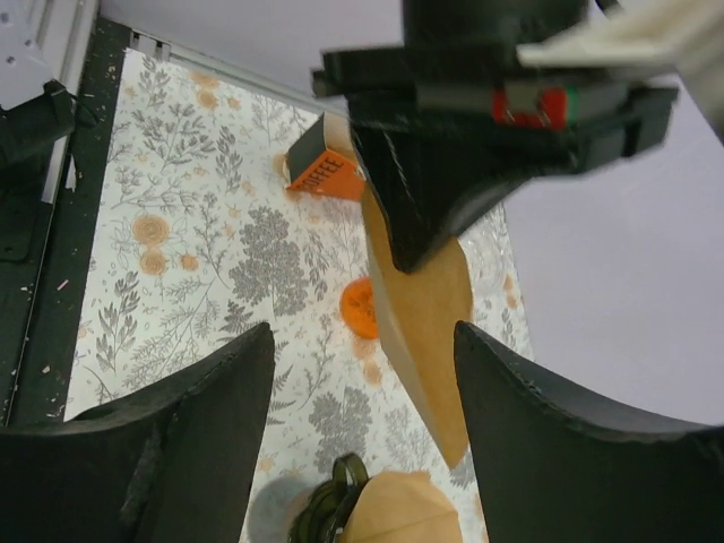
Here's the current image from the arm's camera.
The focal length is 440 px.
State the distance between the gripper fingertips and the brown paper coffee filter @ (401, 508). Answer in centimetres. Answer in JSON.
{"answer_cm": 25.3}

